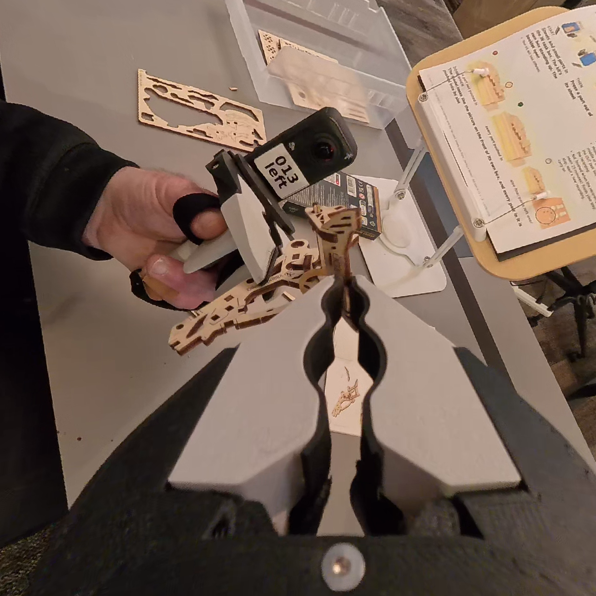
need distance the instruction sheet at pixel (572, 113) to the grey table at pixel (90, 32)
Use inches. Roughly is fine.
24

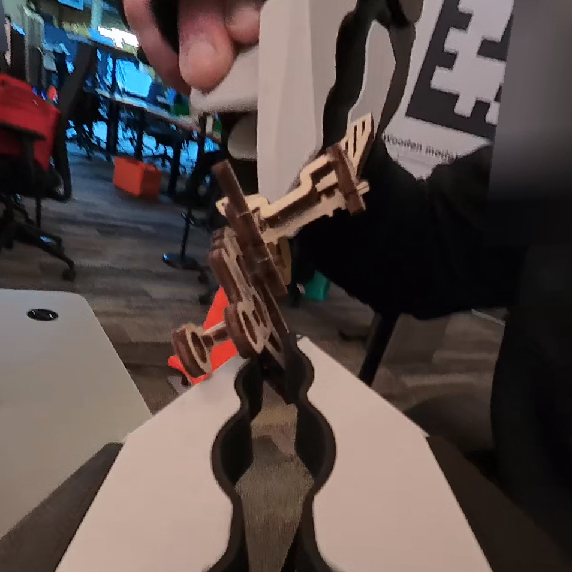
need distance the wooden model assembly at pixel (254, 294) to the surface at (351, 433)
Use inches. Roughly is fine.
2

